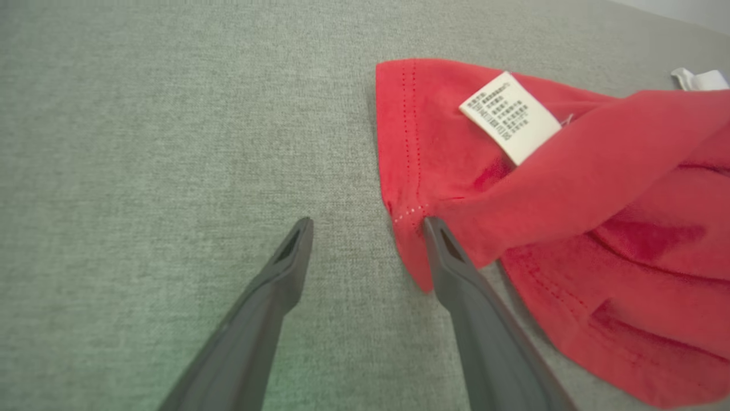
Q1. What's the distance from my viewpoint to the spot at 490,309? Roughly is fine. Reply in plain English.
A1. I'd say 7 cm.

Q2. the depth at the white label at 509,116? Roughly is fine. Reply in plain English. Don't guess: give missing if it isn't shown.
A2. Estimated at 11 cm.

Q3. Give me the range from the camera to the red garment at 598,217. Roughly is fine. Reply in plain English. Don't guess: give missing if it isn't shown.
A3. I'd estimate 10 cm.

